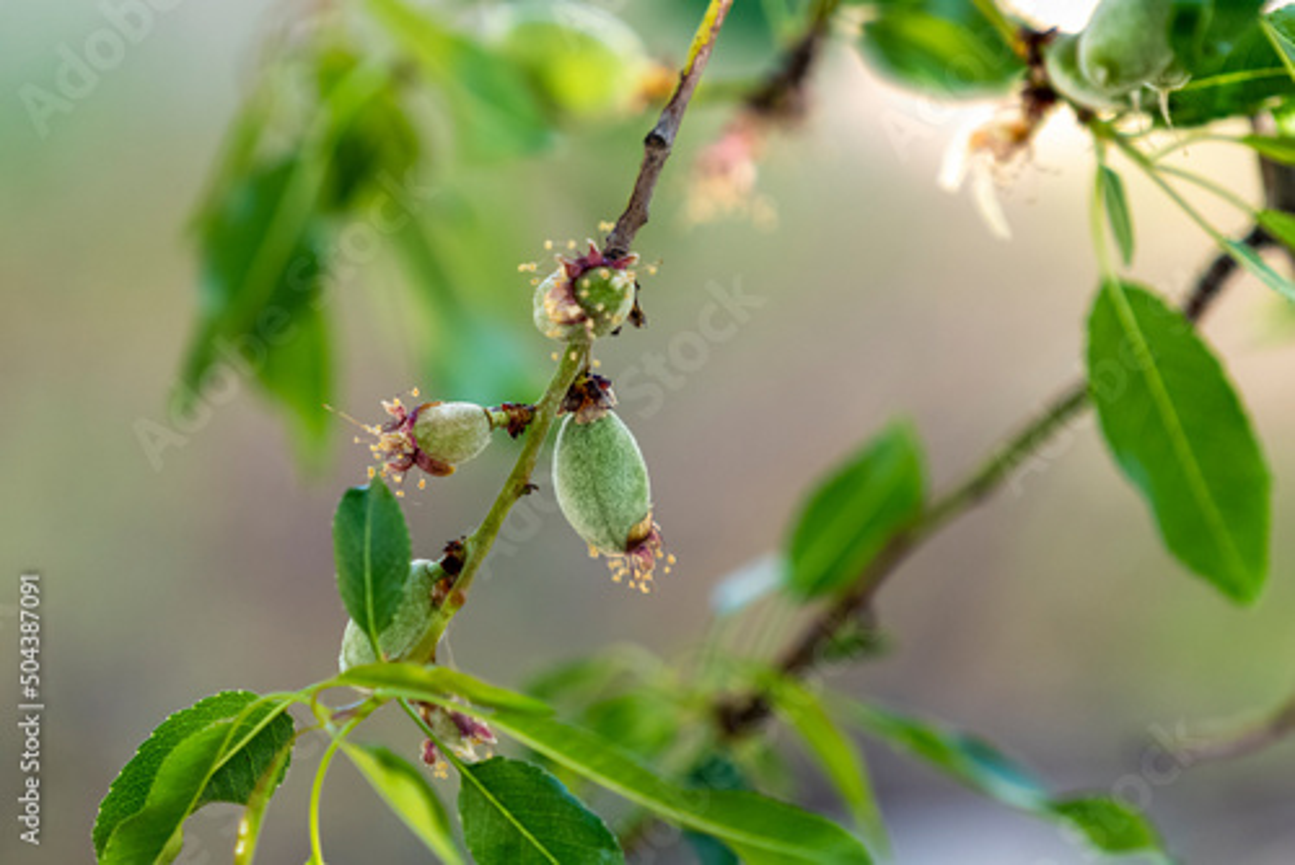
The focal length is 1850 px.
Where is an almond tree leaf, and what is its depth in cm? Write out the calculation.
Pixel: (1182, 438)
Endpoints: (1109, 283), (1254, 596)
Apparent size = sqrt((1254 - 1109)^2 + (596 - 283)^2) = 345 px
Actual size: about 3.6 cm
Depth = focal length * actual size / apparent size = 1850 * 3.6 / 345 = 19.3 cm
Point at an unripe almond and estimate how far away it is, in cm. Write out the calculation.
Pixel: (607, 495)
Endpoints: (573, 415), (643, 589)
Apparent size = sqrt((643 - 573)^2 + (589 - 415)^2) = 188 px
Actual size: about 1.7 cm
Depth = focal length * actual size / apparent size = 1850 * 1.7 / 188 = 16.7 cm
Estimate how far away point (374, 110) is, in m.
0.28
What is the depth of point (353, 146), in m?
0.28
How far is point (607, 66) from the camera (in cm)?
27.6
